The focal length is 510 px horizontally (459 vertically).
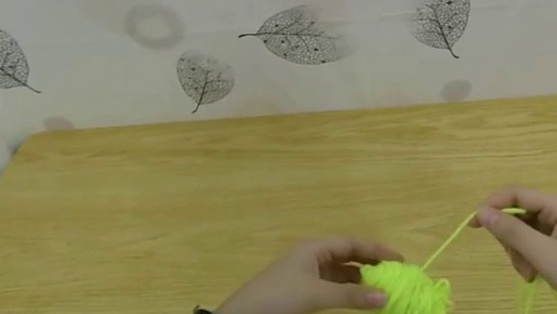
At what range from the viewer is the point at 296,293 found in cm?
39.4

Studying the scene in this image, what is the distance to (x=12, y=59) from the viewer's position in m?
0.686

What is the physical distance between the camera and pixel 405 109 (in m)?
0.727

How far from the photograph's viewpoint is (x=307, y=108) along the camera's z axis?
0.750 metres

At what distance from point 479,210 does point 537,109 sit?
1.426ft

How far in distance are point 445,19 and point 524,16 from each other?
0.345 feet

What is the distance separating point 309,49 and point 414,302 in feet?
1.314

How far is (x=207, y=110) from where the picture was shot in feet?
2.534

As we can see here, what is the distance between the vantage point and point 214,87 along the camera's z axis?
2.358 feet

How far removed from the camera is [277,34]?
0.649 m

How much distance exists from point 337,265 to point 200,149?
34.3cm

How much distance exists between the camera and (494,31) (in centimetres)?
64.1

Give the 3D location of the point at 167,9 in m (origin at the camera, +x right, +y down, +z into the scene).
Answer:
(-0.138, -0.202, 0.621)

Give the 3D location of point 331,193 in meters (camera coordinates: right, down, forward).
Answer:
(0.064, 0.047, 0.628)

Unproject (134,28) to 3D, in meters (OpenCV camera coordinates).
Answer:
(-0.184, -0.182, 0.649)

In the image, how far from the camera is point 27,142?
30.61 inches
